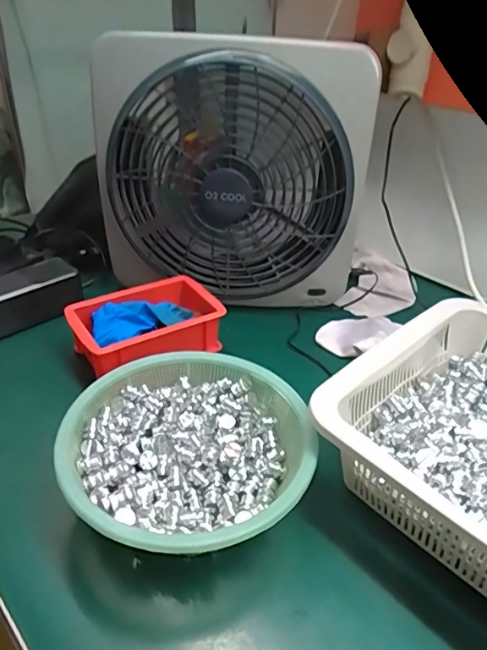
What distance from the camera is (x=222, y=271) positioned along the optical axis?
2.010 feet

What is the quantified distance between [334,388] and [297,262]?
270 millimetres

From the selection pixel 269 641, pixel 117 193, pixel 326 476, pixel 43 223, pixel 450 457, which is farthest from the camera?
pixel 43 223

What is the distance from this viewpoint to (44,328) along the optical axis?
56.6 centimetres

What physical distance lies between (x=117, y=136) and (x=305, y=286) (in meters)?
0.273

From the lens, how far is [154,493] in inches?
14.65

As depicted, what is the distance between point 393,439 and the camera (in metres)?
0.393

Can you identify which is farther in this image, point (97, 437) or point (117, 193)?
point (117, 193)

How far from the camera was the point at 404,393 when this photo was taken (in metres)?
0.445

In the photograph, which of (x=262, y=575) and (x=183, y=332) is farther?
(x=183, y=332)

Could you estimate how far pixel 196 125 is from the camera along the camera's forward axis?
0.534m

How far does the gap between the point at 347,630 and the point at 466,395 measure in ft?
0.722

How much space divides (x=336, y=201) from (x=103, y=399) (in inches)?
12.64

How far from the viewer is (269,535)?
38.4cm

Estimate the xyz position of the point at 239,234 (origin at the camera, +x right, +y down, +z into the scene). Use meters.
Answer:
(-0.004, -0.106, 0.579)

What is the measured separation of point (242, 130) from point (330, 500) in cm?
39.0

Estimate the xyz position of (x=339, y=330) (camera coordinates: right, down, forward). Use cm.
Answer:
(11.4, 0.7, 58.7)

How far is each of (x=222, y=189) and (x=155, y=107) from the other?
0.110 meters

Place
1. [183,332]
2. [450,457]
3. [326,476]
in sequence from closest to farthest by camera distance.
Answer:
1. [450,457]
2. [326,476]
3. [183,332]

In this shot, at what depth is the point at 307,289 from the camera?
61.5 centimetres

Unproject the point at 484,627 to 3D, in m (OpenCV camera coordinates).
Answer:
(0.152, 0.191, 0.312)

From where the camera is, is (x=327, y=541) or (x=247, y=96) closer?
(x=327, y=541)

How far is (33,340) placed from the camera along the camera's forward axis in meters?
0.554
